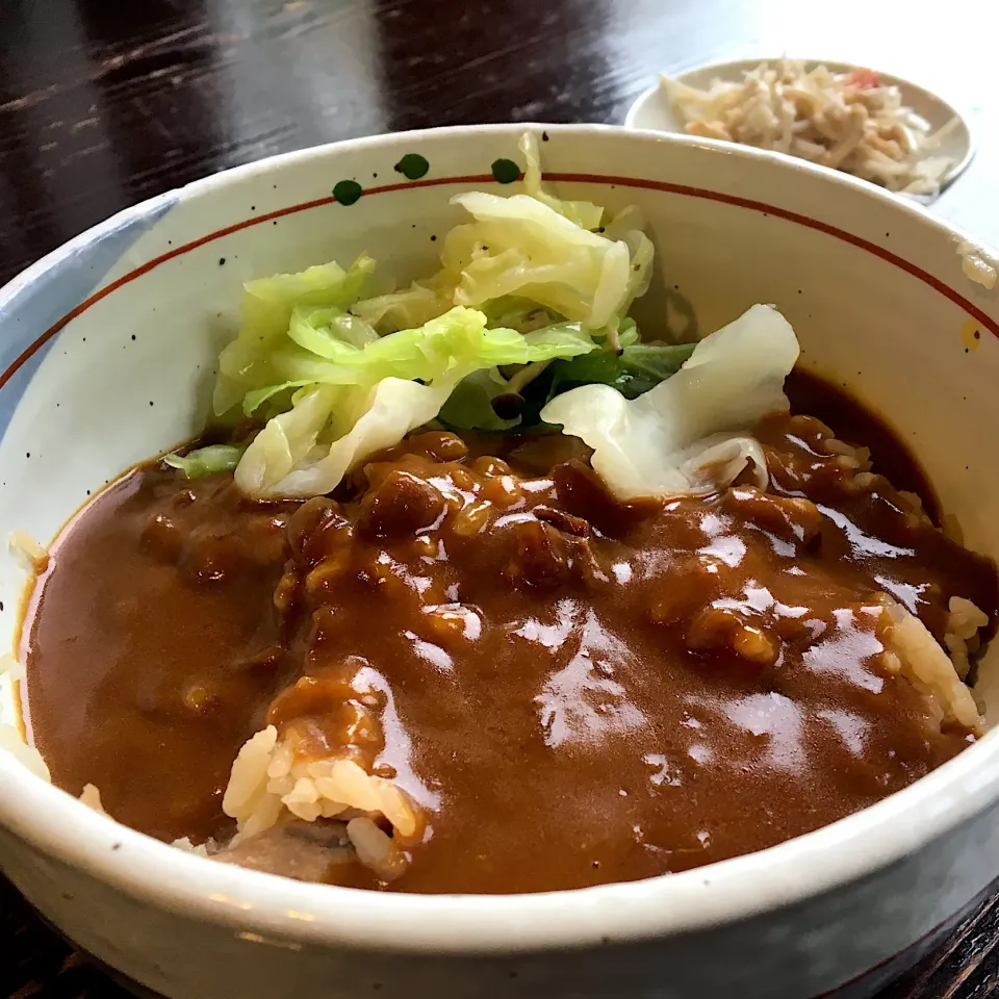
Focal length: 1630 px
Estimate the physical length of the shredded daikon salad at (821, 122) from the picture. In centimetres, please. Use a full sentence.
In real life, the shredded daikon salad at (821, 122) is about 8.1 cm long.
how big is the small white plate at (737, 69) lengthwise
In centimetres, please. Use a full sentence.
The longest side of the small white plate at (737, 69) is approximately 8.8 cm.
